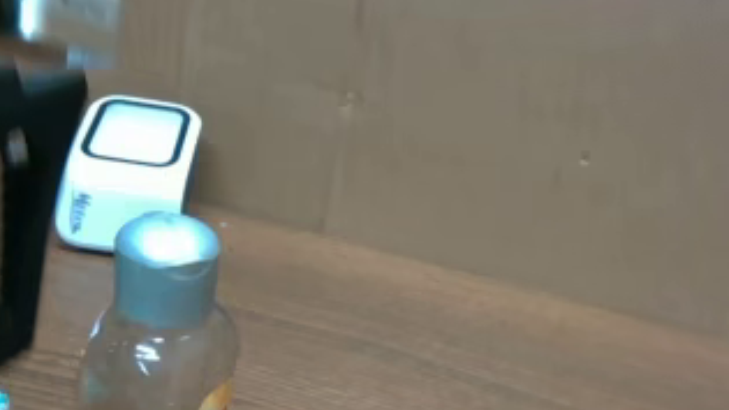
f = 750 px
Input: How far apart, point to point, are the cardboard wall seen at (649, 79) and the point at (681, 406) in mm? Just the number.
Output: 234
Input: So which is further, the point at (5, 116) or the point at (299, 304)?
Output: point at (299, 304)
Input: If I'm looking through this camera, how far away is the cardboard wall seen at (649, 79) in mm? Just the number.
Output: 563
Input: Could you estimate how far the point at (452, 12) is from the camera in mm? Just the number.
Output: 581
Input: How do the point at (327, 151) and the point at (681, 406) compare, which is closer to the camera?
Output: point at (681, 406)
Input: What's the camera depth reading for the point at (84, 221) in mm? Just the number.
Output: 535
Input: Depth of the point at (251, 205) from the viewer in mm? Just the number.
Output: 672
